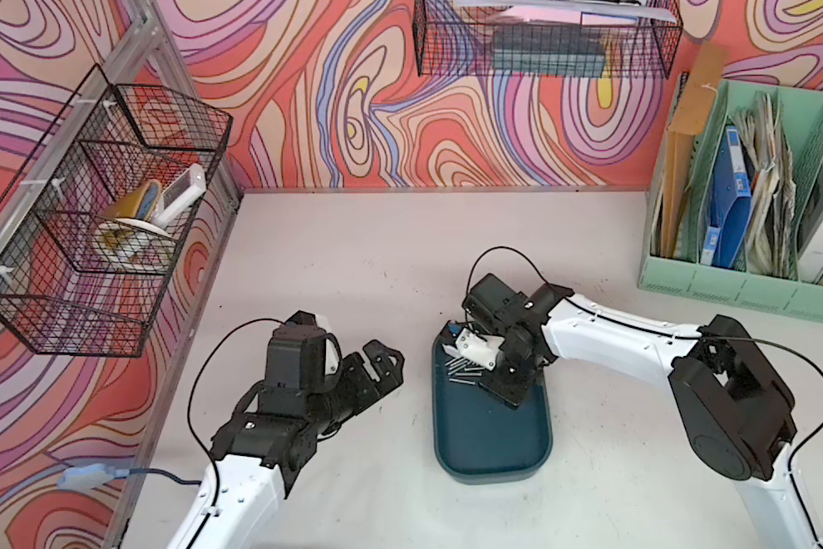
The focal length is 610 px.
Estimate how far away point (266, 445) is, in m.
0.566
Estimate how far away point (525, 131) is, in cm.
117.0
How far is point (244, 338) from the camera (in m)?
0.741
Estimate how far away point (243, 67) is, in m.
1.049
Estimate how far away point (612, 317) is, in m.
0.650
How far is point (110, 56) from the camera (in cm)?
87.7
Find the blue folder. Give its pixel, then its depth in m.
(735, 197), 0.919 m
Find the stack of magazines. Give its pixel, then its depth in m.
(773, 220), 0.944 m
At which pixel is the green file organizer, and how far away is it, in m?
(736, 196), 0.919 m
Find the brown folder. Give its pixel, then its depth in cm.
(697, 100), 87.9 cm
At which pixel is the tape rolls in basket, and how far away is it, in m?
(152, 205), 0.770 m
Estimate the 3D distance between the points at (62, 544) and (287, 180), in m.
0.708
